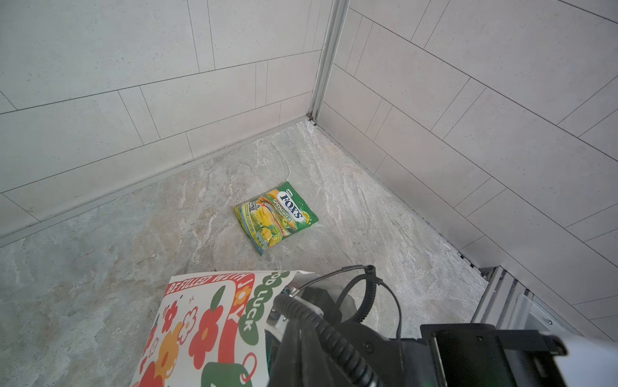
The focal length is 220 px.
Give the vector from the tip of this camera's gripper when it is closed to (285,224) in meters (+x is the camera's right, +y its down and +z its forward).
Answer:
(-0.030, -0.011, 0.404)

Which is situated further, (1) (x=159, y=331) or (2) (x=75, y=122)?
(2) (x=75, y=122)

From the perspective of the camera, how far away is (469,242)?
61.3 centimetres

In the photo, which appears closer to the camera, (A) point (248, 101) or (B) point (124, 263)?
(B) point (124, 263)

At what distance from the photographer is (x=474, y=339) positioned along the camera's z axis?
0.16 m

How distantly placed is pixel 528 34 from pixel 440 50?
0.14 meters

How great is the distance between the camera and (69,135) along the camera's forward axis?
15.59 inches

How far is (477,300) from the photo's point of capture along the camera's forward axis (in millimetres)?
516

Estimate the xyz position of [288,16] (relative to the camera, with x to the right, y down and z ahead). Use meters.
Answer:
(-0.024, -0.432, 0.526)

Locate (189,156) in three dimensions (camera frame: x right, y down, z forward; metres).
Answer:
(-0.303, -0.128, 0.599)

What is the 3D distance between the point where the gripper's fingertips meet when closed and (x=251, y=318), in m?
0.11

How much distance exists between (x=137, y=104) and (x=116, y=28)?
0.12m

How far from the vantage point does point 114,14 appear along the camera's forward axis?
33.7cm

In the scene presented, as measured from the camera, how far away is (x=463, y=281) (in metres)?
0.54

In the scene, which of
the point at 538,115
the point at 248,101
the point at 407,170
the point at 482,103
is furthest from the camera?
the point at 407,170

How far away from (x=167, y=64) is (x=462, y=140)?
2.213 feet

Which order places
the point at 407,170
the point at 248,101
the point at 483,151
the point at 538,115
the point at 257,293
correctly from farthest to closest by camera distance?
the point at 407,170
the point at 248,101
the point at 483,151
the point at 538,115
the point at 257,293

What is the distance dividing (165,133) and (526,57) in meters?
0.75

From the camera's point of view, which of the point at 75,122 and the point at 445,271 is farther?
the point at 445,271

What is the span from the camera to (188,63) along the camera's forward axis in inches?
17.76

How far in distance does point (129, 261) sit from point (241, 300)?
35.4 cm

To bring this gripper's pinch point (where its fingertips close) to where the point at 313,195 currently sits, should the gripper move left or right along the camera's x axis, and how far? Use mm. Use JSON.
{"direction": "right", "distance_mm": 42}

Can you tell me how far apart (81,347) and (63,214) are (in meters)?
0.27

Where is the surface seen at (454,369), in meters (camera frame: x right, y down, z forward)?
(0.119, 0.115, 0.163)

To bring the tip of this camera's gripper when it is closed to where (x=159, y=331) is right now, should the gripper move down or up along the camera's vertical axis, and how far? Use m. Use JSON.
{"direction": "down", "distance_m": 0.098}

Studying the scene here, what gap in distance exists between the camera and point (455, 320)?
48.2cm

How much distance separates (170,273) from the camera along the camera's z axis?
1.403 ft
